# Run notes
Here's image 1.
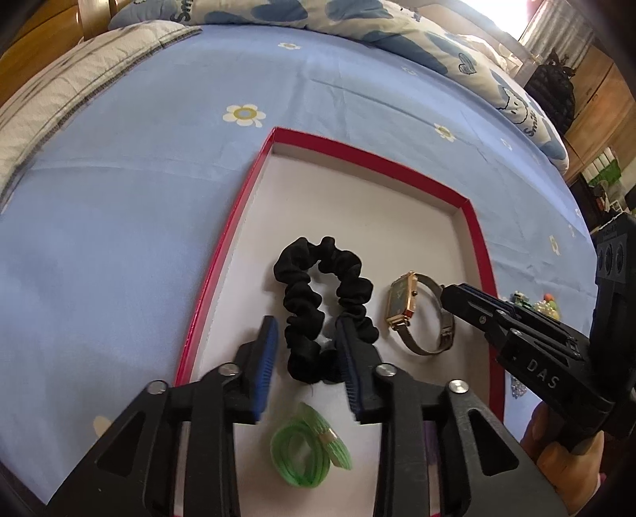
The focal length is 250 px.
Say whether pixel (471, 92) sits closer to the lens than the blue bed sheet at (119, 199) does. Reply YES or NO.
NO
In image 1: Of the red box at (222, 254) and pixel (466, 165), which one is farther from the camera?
The farther one is pixel (466, 165).
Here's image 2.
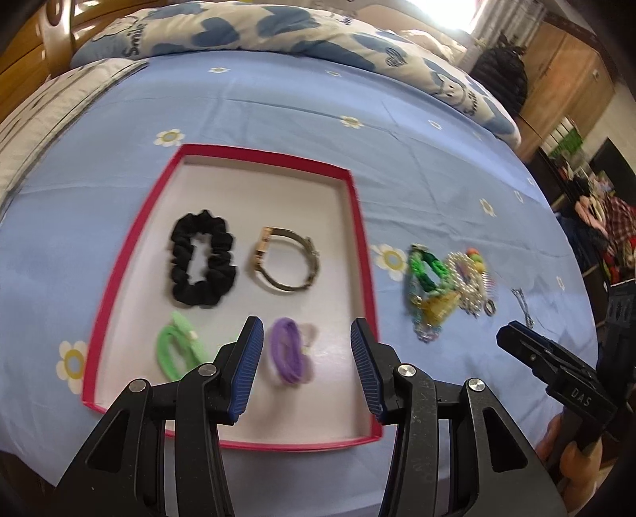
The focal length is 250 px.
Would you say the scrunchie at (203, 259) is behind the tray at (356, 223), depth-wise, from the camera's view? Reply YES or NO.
NO
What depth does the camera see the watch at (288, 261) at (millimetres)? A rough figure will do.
Close to 227mm.
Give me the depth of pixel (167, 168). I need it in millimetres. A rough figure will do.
Its depth is about 222mm.
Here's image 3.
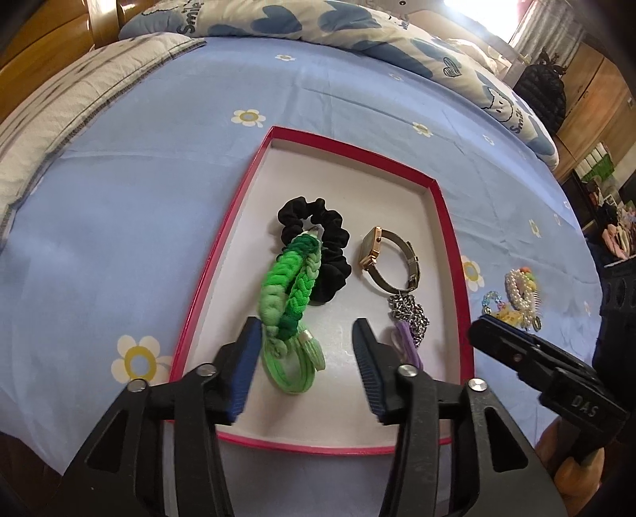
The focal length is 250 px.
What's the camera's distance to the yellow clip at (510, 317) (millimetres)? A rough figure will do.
Roughly 194mm.
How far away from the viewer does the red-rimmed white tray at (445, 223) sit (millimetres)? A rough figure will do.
Somewhere near 239mm.
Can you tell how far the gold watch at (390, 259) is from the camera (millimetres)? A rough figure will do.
221mm or so.
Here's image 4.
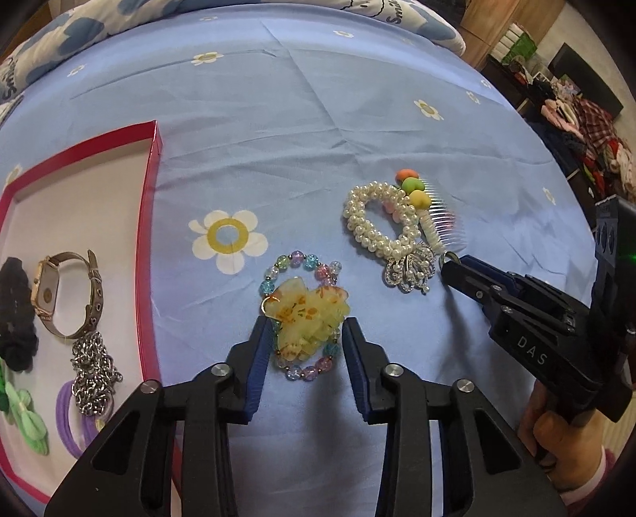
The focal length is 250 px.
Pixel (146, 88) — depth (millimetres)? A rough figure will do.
Its depth is about 193mm.
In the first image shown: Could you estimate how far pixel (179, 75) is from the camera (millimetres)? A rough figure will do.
About 245mm from the camera.
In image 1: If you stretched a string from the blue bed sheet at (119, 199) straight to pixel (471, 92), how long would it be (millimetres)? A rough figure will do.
I'd say 918mm.
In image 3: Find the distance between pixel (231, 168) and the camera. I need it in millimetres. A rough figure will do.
It's 230mm away.
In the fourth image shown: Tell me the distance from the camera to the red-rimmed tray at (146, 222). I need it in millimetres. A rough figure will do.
I'd estimate 128mm.
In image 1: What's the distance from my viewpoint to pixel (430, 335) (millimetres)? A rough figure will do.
The camera is 160mm from pixel (430, 335).
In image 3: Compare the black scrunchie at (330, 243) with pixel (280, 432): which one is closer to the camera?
Pixel (280, 432).
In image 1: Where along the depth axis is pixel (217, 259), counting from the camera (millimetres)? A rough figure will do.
Depth: 126mm.
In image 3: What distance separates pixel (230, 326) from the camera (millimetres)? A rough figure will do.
Roughly 159mm from the viewpoint.
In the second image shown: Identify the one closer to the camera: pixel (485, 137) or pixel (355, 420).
Pixel (355, 420).
